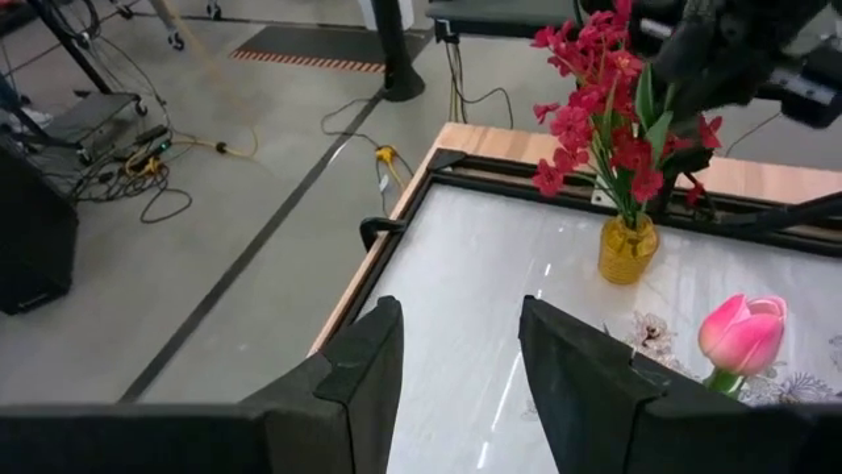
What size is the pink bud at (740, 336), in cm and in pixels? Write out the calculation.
Actual size ~ 4.0 cm
Edges: (734, 373), (747, 298)
Size in the image = sqrt((747 - 734)**2 + (373 - 298)**2) = 76 px
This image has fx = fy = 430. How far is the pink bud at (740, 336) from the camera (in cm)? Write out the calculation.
Depth = focal length * actual size / size in the image = 430 * 4.0 / 76 = 22.6 cm
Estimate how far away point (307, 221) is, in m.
2.033
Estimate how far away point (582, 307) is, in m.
0.595
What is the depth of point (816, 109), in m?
0.327
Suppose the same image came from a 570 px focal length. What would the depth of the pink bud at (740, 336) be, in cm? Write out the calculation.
Depth = focal length * actual size / size in the image = 570 * 4.0 / 76 = 30.0 cm
